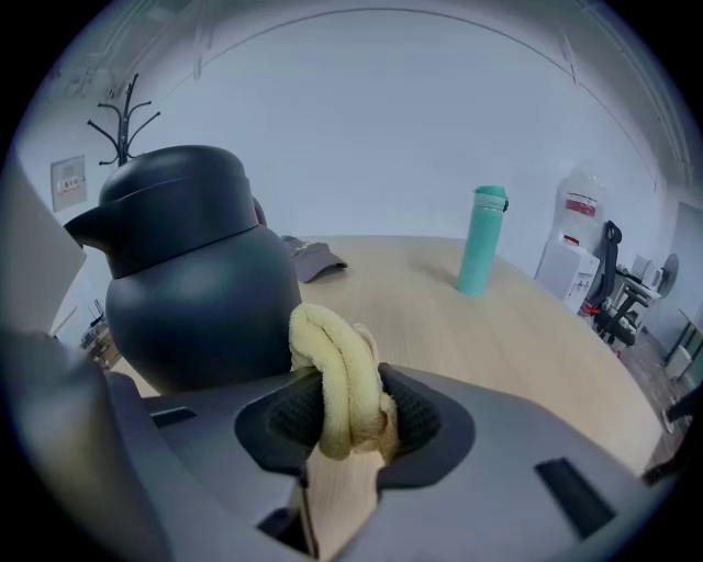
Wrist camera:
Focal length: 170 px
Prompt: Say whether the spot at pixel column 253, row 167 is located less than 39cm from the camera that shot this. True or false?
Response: False.

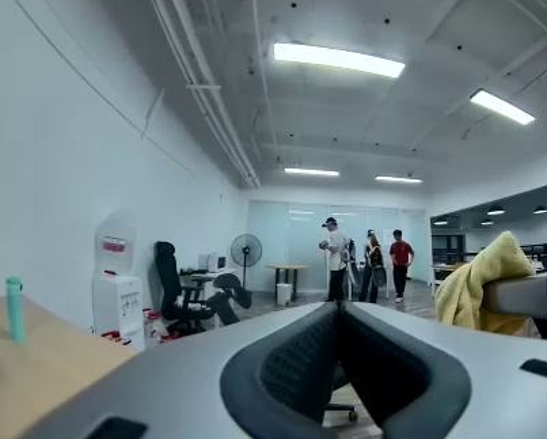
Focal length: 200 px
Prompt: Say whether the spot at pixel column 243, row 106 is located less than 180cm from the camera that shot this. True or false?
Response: False.

